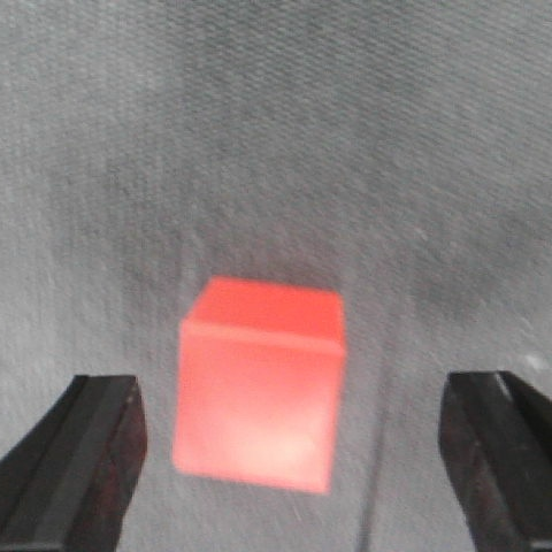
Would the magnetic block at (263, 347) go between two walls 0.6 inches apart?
nope

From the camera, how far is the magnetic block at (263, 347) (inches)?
4.4

